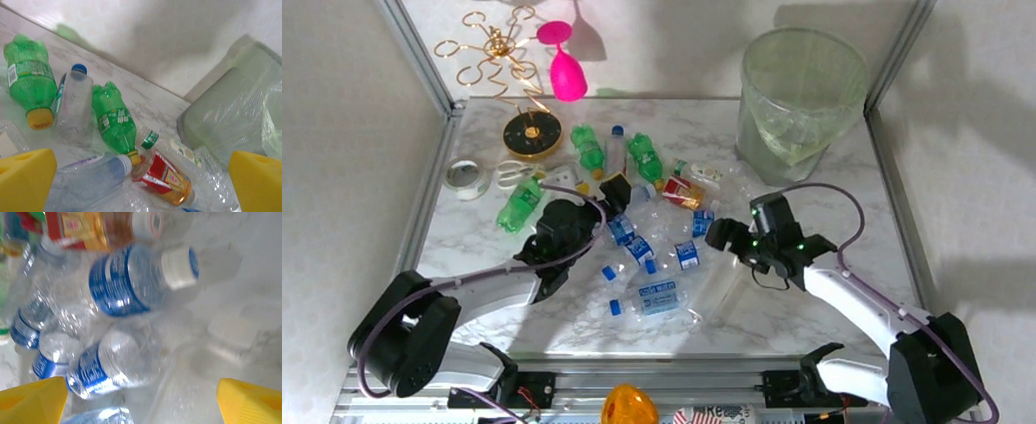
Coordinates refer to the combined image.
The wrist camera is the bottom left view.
(1) Where is the blue-labelled bottle at [106, 367] left-right relative to the gripper fingers, and how far, in meters? Leave out the unit. Count right as positive.
Solution: -0.032
(2) How far must I push the gripper forward so the fingertips line up with the blue-labelled bottle at [106, 367], in meters? Leave out the unit.
Solution: 0.050
